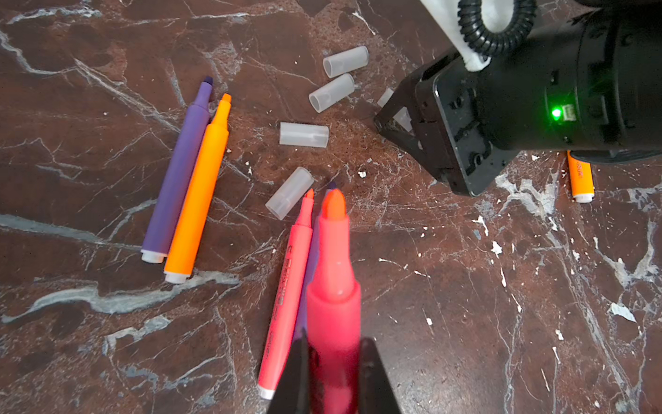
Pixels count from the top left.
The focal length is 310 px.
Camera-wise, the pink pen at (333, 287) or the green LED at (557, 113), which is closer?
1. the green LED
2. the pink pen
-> 2
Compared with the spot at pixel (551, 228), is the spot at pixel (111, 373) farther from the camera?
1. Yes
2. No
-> 2
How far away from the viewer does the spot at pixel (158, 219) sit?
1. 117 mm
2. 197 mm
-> 2
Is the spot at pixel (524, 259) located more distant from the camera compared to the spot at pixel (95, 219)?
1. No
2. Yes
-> 2
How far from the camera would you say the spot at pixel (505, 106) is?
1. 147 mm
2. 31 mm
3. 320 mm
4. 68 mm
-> 1
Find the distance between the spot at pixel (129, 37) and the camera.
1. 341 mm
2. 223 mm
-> 2
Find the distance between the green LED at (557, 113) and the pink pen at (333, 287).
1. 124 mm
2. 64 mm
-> 1
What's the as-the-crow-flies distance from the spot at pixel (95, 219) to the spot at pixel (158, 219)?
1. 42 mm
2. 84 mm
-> 1
